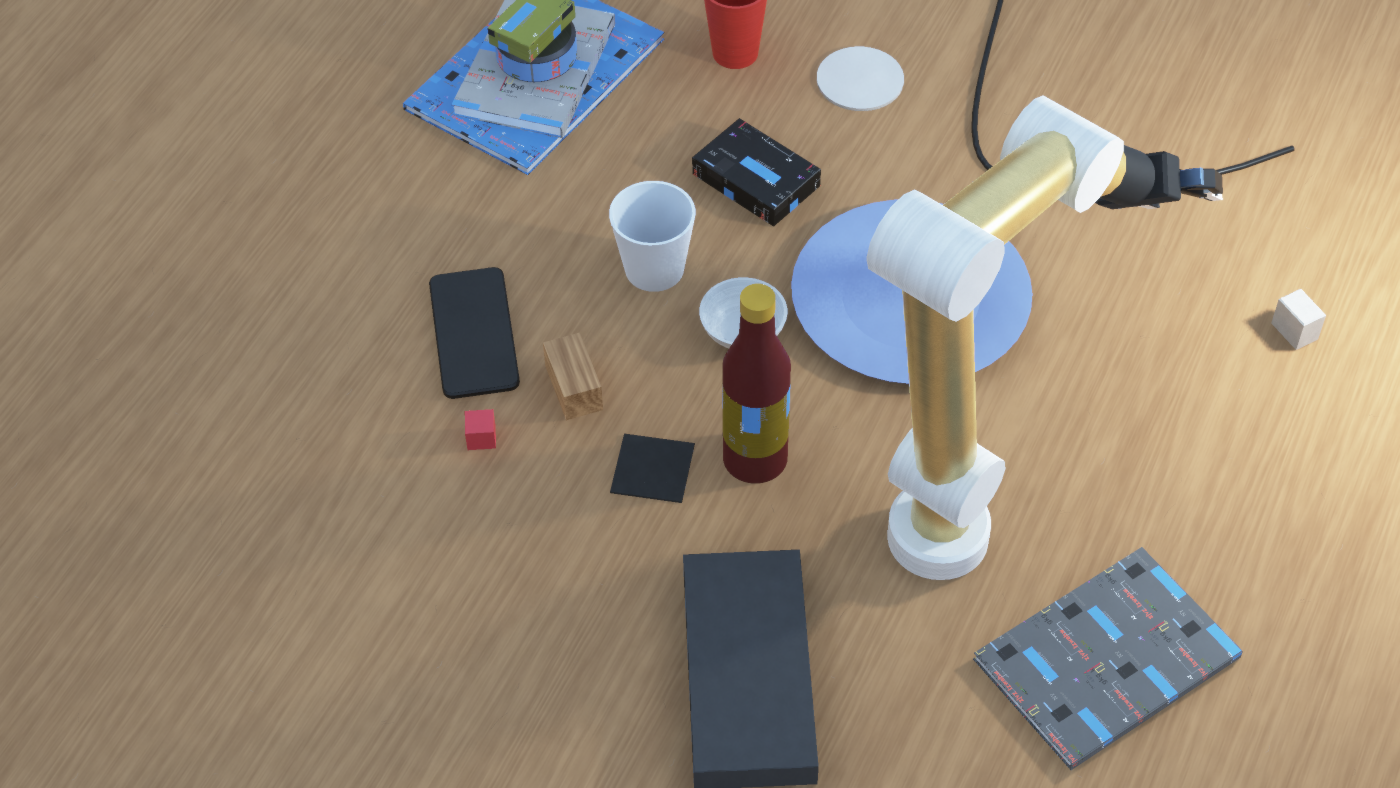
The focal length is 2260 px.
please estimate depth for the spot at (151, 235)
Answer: 2.26 m
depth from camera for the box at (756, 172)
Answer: 2.27 m
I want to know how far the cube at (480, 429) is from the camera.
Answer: 2.08 m
